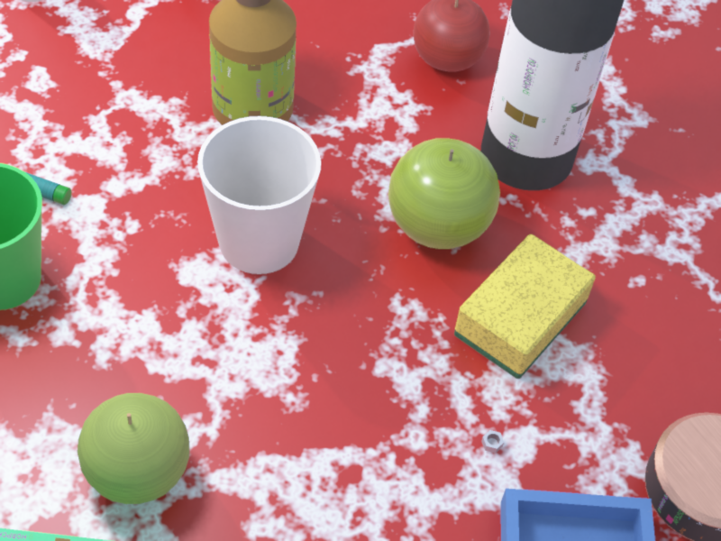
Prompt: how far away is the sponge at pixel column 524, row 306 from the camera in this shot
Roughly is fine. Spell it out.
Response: Ninety-one centimetres.

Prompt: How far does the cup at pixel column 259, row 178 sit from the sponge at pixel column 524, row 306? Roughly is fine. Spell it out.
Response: Twenty-two centimetres.

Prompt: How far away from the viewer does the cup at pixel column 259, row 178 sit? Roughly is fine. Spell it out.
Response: Ninety-six centimetres.

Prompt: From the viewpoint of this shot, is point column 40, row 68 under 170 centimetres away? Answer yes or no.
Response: Yes.

